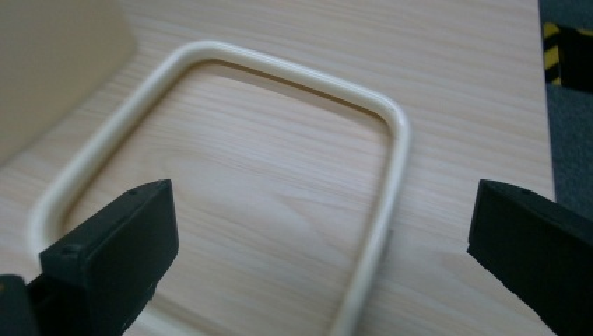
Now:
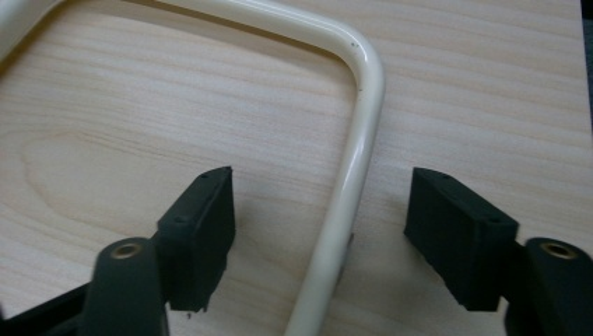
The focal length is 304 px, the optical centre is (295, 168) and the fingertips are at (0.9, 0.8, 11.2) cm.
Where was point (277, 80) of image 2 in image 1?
[336, 128]
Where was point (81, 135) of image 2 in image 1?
[203, 155]
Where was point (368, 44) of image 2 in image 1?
[401, 109]
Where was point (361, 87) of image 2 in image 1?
[397, 137]
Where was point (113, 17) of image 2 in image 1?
[222, 78]
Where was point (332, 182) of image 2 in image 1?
[375, 198]
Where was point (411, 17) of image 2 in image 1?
[428, 92]
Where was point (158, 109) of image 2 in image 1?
[255, 142]
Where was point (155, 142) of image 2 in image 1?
[253, 163]
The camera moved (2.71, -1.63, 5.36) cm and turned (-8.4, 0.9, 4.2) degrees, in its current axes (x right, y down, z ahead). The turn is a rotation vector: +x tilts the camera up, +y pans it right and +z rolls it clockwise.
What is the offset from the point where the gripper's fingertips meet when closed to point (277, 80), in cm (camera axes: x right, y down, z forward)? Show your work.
Same point in image 1: (336, 128)
Lens distortion: small
With the camera's turn undone = (336, 128) rotated by (8.4, -0.9, -4.2) degrees = (328, 79)
Parallax in x = 328 - 277 = 51 px
Pixels from centre = 328 - 295 = 33 px
Depth = (focal length * move right - pixels from centre * move ahead) / parallax = (304 * 2.71 - 33 * 5.36) / 51 = (823.84 - 176.88) / 51 = 646.96 / 51 = 12.7 cm
Right of the camera = (x - centre x) * depth / focal length = (277 - 295) * 12.7 / 304 = -0.8 cm
Down from the camera = (y - centre y) * depth / focal length = (80 - 168) * 12.7 / 304 = -3.7 cm
From the fingertips = (right, down, depth) - fingertips = (-0.8, -3.7, 12.7) - (0.9, 0.8, 11.2) = (-1.7, -4.5, 1.5) cm
If I closed now, would that point be between the fingertips? no
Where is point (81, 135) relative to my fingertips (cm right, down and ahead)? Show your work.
Same point in image 1: (203, 155)
Lens distortion: small
With the camera's turn undone = (203, 155) rotated by (8.4, -0.9, -4.2) degrees = (194, 117)
Parallax in x = 194 - 81 = 113 px
Pixels from centre = 194 - 295 = -101 px
Depth = (focal length * move right - pixels from centre * move ahead) / parallax = (304 * 2.71 - (-101) * 5.36) / 113 = (823.84 - (-541.36)) / 113 = 1365.2 / 113 = 12.1 cm
Right of the camera = (x - centre x) * depth / focal length = (81 - 295) * 12.1 / 304 = -8.5 cm
Down from the camera = (y - centre y) * depth / focal length = (135 - 168) * 12.1 / 304 = -1.3 cm
From the fingertips = (right, down, depth) - fingertips = (-8.5, -1.3, 12.1) - (0.9, 0.8, 11.2) = (-9.4, -2.1, 0.9) cm
If I closed now, would that point be between the fingertips? no
